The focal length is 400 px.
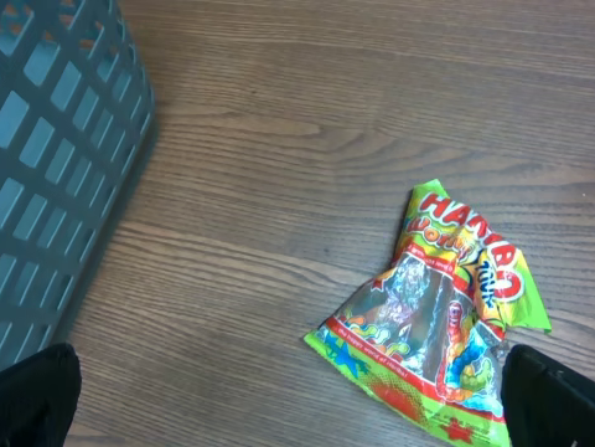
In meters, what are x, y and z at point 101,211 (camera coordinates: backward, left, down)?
(-0.292, 0.145, -0.009)

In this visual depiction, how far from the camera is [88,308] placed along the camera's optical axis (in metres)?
0.326

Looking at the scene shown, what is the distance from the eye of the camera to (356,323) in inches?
10.97

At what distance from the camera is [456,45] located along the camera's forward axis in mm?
382

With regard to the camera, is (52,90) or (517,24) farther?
(517,24)

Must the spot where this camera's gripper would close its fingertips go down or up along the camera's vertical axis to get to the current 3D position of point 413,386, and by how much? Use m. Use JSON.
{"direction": "down", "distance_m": 0.071}

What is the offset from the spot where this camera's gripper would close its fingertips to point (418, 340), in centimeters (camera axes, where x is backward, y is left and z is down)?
(-17.0, -8.3, 4.3)

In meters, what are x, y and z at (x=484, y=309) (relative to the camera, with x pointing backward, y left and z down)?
(-0.263, -0.121, 0.056)

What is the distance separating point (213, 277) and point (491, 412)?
267 millimetres

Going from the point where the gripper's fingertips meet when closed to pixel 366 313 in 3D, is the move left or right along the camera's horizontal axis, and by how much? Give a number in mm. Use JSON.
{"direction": "right", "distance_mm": 51}

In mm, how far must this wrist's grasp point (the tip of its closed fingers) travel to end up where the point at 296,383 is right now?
220

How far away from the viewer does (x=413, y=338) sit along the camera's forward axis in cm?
26.7

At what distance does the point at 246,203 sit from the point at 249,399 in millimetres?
156

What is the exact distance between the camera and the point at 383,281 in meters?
0.284

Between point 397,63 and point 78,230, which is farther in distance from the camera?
point 397,63

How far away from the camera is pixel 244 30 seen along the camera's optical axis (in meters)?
0.405

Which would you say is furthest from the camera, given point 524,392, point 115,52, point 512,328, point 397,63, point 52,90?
point 397,63

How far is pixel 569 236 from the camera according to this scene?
1.045 ft

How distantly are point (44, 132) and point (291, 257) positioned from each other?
0.629 feet

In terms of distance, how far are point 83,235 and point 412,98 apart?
0.295 meters

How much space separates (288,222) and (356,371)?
0.128m

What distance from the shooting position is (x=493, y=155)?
0.344 meters

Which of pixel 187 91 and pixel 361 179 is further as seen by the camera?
pixel 187 91

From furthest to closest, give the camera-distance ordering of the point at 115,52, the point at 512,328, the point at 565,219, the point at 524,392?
the point at 565,219
the point at 512,328
the point at 115,52
the point at 524,392

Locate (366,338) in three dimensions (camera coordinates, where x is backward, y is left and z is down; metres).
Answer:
(-0.273, -0.046, 0.078)

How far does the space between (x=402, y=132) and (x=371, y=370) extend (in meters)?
0.203

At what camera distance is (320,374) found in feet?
0.979
